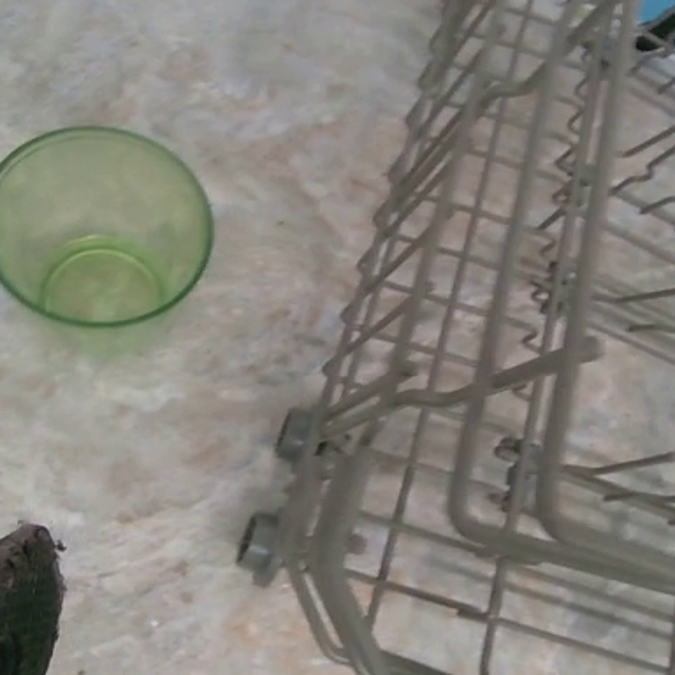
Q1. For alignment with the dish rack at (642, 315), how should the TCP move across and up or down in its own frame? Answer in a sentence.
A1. Shift 172 mm to the right and 134 mm down.

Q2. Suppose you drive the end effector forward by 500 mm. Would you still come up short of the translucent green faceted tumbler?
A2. no

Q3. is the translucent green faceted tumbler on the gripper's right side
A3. no

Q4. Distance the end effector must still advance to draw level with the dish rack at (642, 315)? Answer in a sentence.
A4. That'd be 342 mm.

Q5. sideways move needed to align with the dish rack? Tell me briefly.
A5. Approximately 172 mm to the right.

